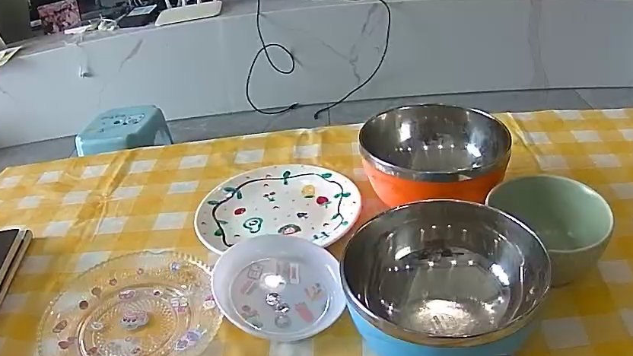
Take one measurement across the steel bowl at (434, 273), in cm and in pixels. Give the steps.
Real span ≈ 12.4 cm
Opposite edges: (342, 274), (550, 274)
Apparent span = 550 - 342 = 208 px
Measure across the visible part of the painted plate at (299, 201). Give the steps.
Real span ≈ 14.7 cm
Opposite edges: (196, 211), (361, 202)
Apparent span = √((361 - 196)² + (211 - 202)²) = 165 px
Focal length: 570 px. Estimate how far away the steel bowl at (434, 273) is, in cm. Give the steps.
Depth = focal length × real span / apparent span = 570 × 12.4 / 208 = 34.0 cm
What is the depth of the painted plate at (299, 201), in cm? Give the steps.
Depth = focal length × real span / apparent span = 570 × 14.7 / 165 = 50.8 cm
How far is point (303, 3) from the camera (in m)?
1.524
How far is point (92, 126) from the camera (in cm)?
138.7
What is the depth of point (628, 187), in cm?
48.3
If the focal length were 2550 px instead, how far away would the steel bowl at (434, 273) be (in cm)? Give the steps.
Depth = focal length × real span / apparent span = 2550 × 12.4 / 208 = 152.0 cm
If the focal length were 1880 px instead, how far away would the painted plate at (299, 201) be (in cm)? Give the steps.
Depth = focal length × real span / apparent span = 1880 × 14.7 / 165 = 167.5 cm
